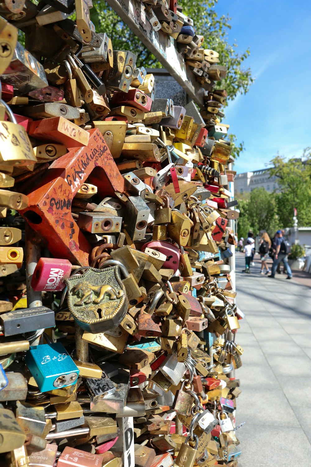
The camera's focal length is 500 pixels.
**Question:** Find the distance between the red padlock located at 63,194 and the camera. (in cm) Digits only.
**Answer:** 47.5

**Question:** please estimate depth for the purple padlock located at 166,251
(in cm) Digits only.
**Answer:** 57.5

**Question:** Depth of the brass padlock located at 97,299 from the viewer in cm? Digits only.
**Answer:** 44.8

